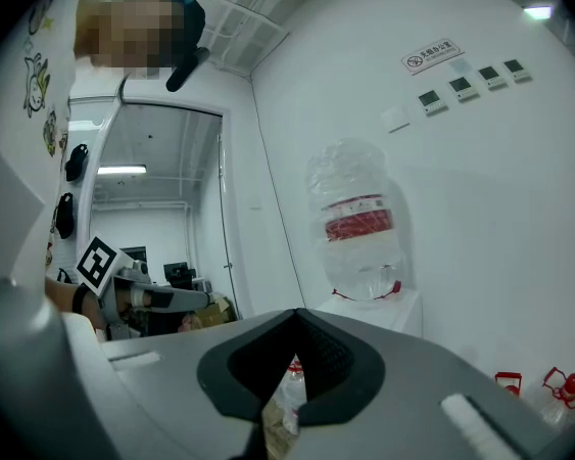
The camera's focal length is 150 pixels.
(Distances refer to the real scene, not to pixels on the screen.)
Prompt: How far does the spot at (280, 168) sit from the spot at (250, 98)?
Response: They're about 1.077 metres apart.

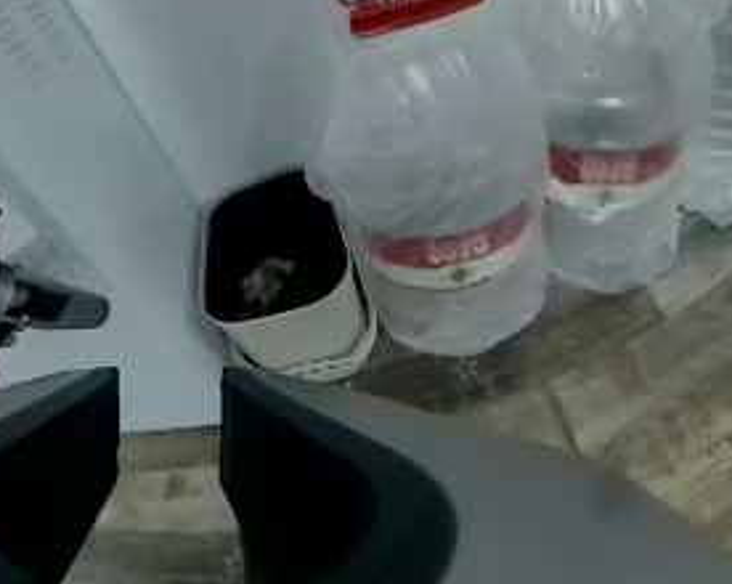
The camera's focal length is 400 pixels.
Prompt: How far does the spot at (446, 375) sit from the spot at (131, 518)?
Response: They're about 0.512 metres apart.

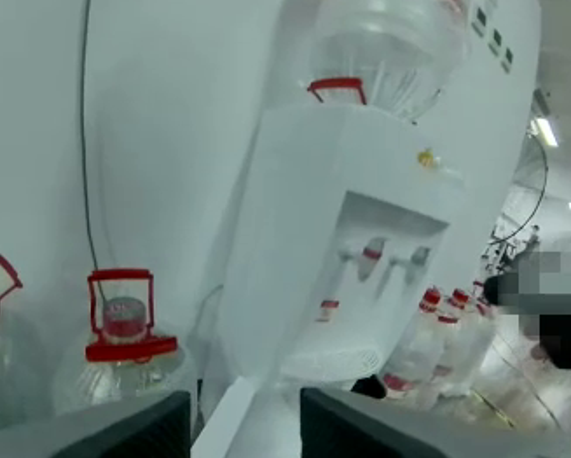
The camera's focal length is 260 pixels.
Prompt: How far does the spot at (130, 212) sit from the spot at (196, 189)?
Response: They're about 0.132 metres apart.

